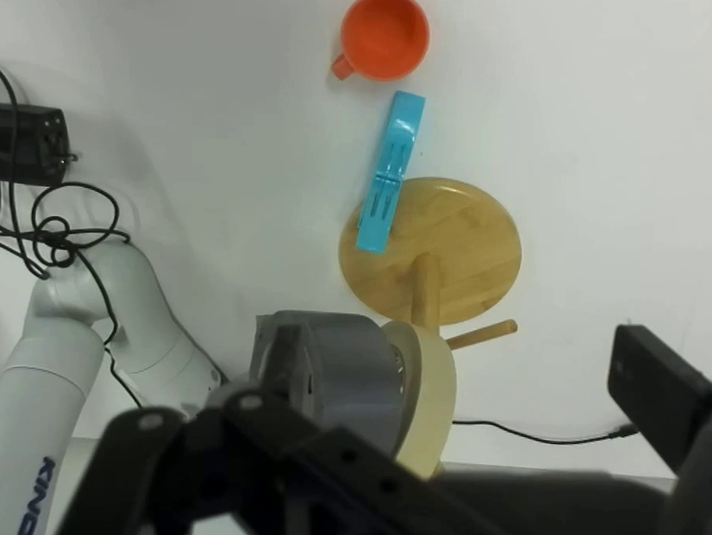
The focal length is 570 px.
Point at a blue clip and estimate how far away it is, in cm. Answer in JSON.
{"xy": [408, 103], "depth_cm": 43.5}
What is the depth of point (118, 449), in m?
0.101
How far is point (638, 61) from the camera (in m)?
0.407
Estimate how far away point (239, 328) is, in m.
0.630
